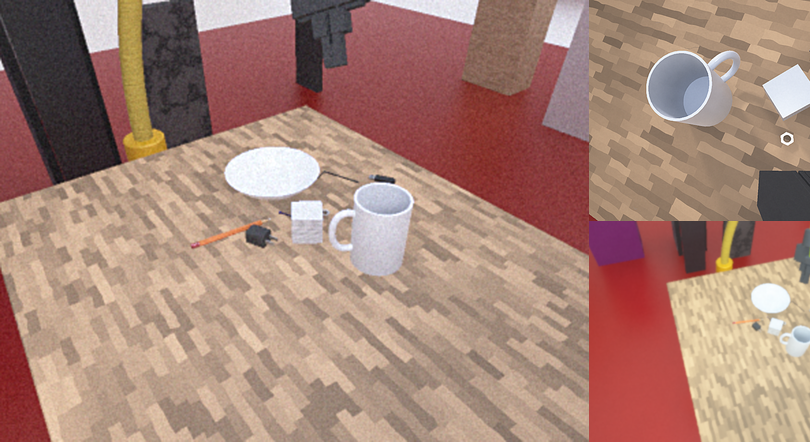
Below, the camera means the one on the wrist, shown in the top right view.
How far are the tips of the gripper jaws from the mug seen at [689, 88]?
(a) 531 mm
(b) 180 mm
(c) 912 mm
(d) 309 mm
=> (d)
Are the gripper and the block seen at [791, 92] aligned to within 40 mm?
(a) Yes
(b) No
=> (b)
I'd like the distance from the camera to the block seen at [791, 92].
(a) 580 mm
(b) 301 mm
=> (b)
